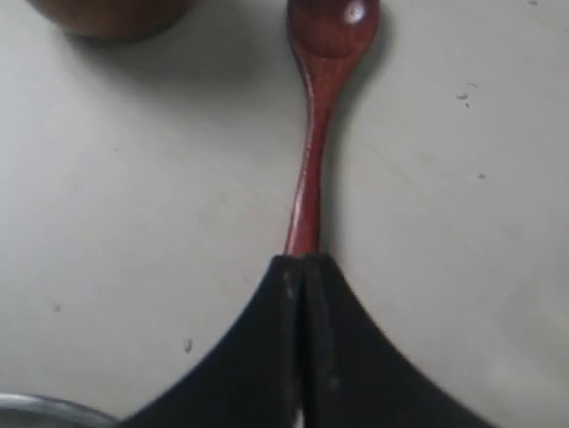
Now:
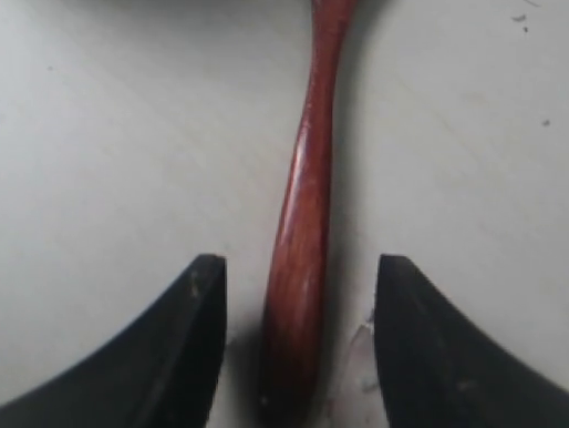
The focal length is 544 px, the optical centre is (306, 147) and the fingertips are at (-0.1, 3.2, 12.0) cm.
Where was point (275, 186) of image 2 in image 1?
[279, 232]
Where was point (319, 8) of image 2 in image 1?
[311, 99]
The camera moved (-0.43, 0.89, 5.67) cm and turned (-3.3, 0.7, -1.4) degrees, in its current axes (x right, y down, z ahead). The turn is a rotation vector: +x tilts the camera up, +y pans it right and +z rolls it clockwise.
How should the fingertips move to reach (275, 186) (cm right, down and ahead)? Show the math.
In image 1: (279, 232)
Lens distortion: small, but the parallax is too slight for a reliable depth
Depth: about 14.8 cm
Right of the camera = (x - centre x) * depth / focal length = (275 - 306) * 14.8 / 544 = -0.8 cm
Down from the camera = (y - centre y) * depth / focal length = (186 - 147) * 14.8 / 544 = 1.1 cm
Offset = (right, down, depth) - fingertips = (-0.8, 1.1, 14.8) - (-0.1, 3.2, 12.0) = (-0.7, -2.1, 2.8) cm
Is that point where the fingertips would close? no
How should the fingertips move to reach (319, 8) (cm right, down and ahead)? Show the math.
In image 1: (311, 99)
Lens distortion: small
With the camera's turn undone = (311, 99) rotated by (3.3, -0.7, 1.4) degrees = (306, 67)
Disparity in y = 67 - 8 = 59 px
Pixels from centre = 67 - 147 = -80 px
Depth = (focal length * move down - pixels from centre * move ahead) / disparity = (544 * 0.89 - (-80) * 5.67) / 59 = (484.16 - (-453.6)) / 59 = 937.76 / 59 = 15.9 cm
Right of the camera = (x - centre x) * depth / focal length = (319 - 306) * 15.9 / 544 = 0.4 cm
Down from the camera = (y - centre y) * depth / focal length = (8 - 147) * 15.9 / 544 = -4.1 cm
Offset = (right, down, depth) - fingertips = (0.4, -4.1, 15.9) - (-0.1, 3.2, 12.0) = (0.5, -7.3, 3.9) cm
Is that point where the fingertips would close? no
